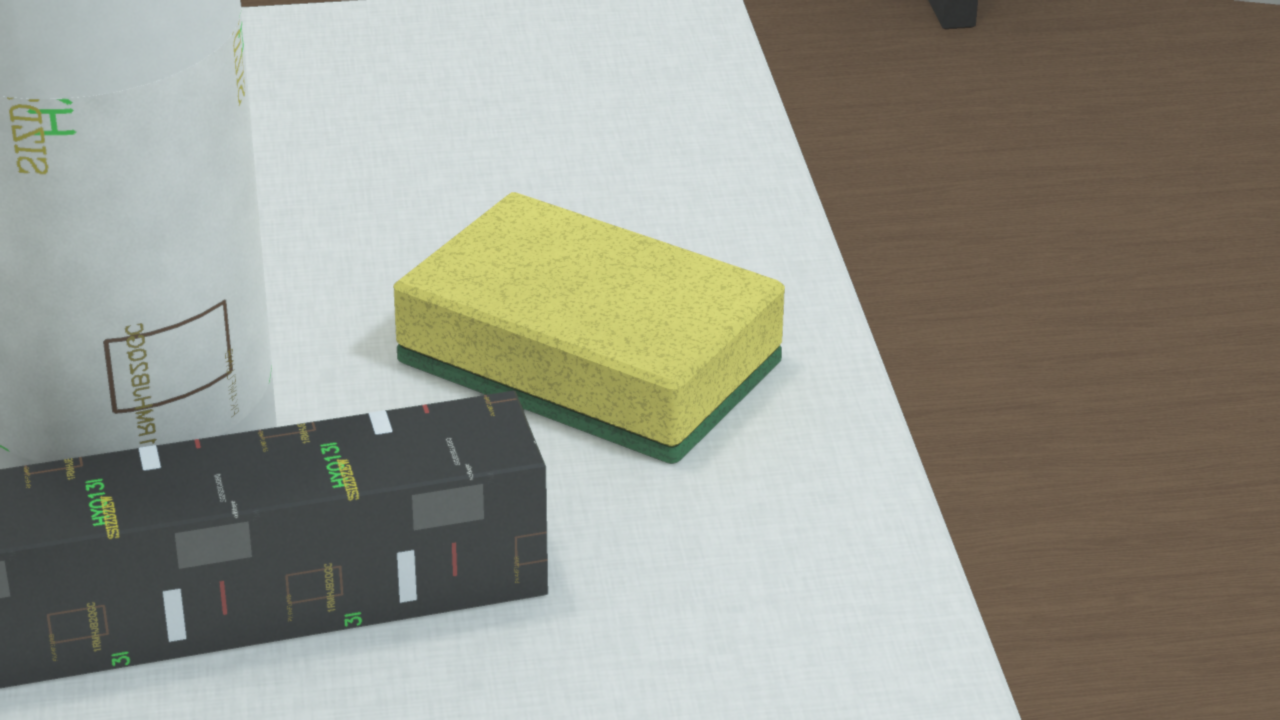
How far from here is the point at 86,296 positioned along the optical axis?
69.8 cm

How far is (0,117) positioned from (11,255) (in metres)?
0.042

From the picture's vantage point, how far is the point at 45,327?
0.704m

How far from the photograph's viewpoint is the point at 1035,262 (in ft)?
8.220

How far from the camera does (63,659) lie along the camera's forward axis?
28.13 inches

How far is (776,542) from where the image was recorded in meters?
0.769

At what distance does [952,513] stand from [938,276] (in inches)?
14.10

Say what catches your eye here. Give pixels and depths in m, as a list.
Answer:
- sponge (591, 325): 0.806 m

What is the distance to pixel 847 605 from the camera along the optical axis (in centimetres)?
74.6

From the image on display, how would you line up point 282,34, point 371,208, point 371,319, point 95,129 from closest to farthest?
point 95,129 < point 371,319 < point 371,208 < point 282,34

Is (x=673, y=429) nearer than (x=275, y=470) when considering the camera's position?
No

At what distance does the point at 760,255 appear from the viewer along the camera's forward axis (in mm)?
895

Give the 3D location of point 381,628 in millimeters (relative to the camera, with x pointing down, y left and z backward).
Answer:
(74, 71, -737)

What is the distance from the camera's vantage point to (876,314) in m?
2.431

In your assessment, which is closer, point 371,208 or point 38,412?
point 38,412

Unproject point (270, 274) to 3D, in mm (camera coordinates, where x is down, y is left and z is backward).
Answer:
(-28, 122, -883)

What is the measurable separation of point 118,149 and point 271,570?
0.399ft
